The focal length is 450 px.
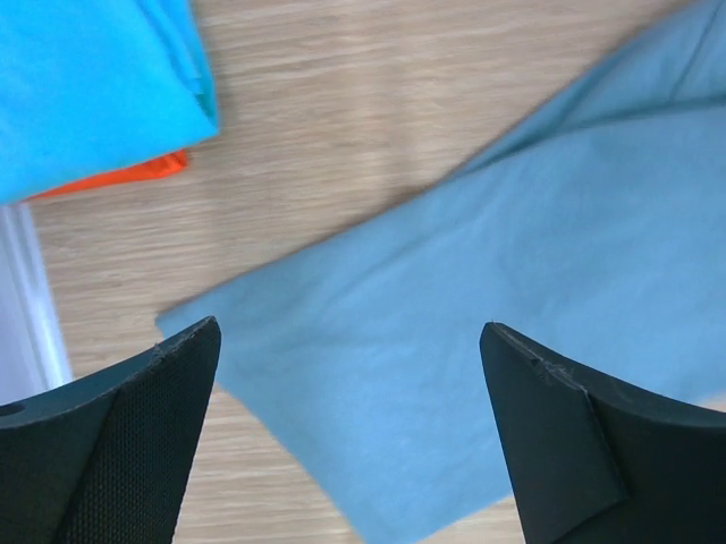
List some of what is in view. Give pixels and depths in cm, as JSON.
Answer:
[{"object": "orange shirt", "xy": [125, 176], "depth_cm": 32.9}, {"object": "turquoise shirt", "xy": [91, 79], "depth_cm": 27.9}]

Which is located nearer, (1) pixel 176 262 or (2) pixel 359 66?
(2) pixel 359 66

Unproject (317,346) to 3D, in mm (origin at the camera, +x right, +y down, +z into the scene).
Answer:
(-38, 58, 357)

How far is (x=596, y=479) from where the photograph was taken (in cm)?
8.0

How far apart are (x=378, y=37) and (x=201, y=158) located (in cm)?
15.6

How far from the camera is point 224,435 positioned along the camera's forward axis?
37.8 centimetres

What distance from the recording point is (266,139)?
1.083 feet

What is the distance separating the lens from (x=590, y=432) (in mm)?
82

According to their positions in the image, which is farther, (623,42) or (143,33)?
(623,42)

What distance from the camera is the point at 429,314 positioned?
348 mm

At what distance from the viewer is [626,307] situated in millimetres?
339

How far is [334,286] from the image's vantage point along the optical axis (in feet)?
1.140

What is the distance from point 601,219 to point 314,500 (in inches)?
12.91

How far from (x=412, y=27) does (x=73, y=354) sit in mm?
373

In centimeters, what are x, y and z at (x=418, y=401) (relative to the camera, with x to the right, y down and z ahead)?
(4.4, 10.4, 36.2)

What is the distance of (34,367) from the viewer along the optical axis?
374 mm

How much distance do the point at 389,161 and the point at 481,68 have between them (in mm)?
91
